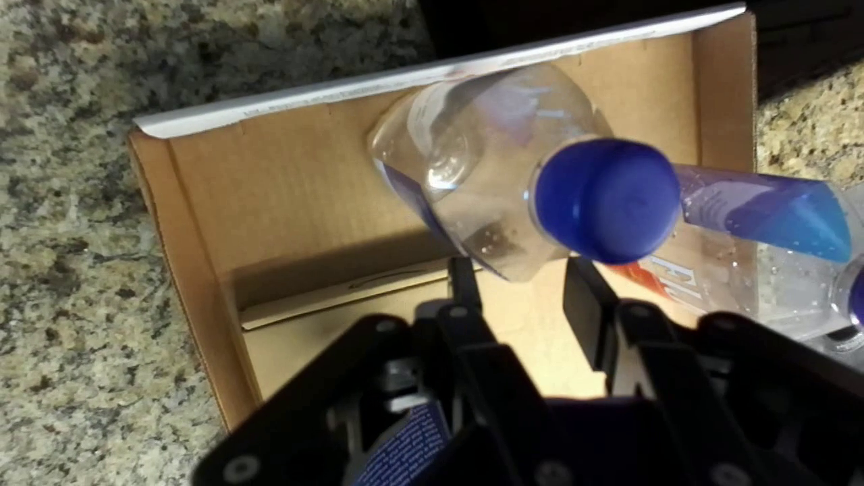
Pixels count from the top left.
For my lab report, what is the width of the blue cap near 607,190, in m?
0.034 metres
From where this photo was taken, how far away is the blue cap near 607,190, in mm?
111 millimetres
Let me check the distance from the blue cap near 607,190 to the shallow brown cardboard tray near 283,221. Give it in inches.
7.9 inches
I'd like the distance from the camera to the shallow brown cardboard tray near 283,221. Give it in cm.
27.0 centimetres
